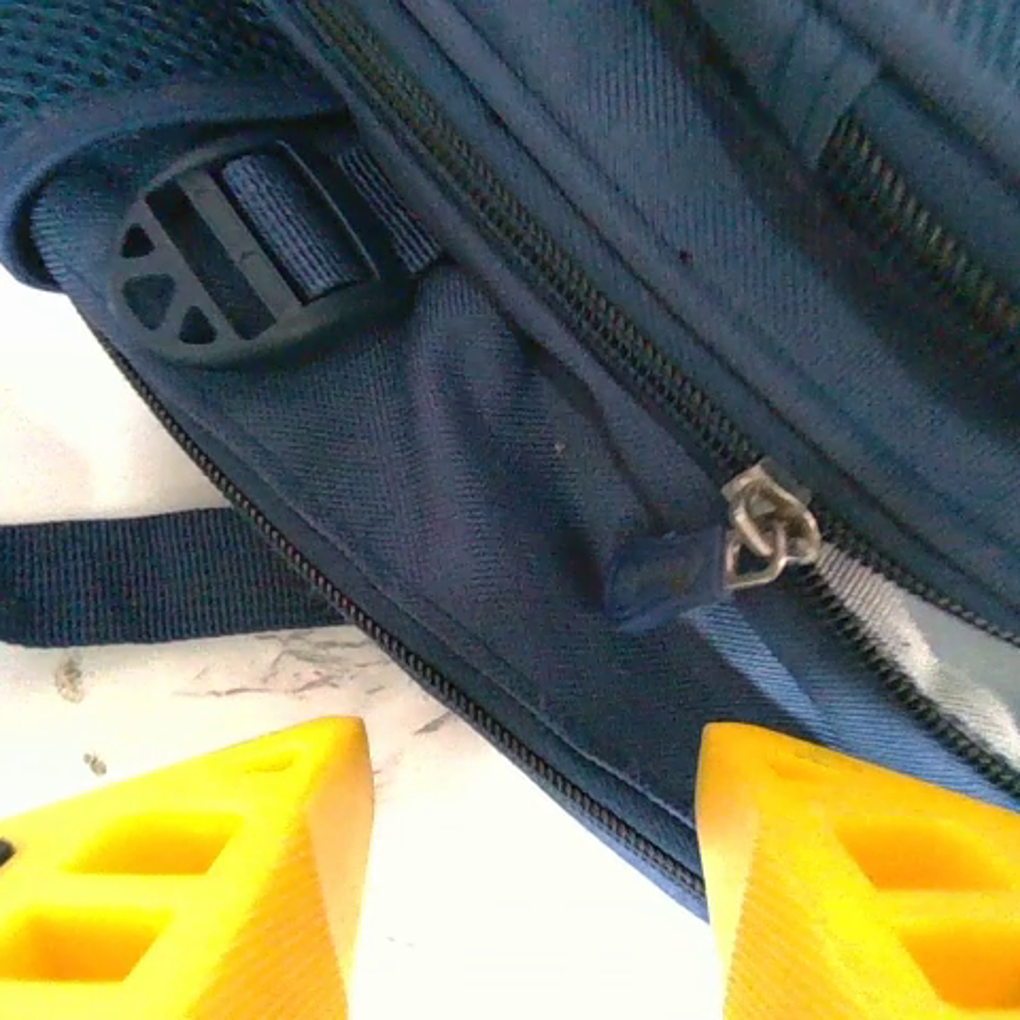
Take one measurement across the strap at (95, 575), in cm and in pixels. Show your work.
Real span ≈ 2.2 cm
Endpoints: (92, 645), (98, 522)
Apparent span = √((98 − 92)² + (645 − 522)²) = 123 px
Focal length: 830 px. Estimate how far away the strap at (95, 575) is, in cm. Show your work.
Distance from the camera = focal length × real span / apparent span = 830 × 2.2 / 123 = 14.8 cm
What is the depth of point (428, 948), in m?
0.15
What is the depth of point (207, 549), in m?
0.15
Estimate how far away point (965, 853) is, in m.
0.07
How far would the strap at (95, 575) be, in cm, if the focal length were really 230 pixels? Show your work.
Distance from the camera = focal length × real span / apparent span = 230 × 2.2 / 123 = 4.1 cm
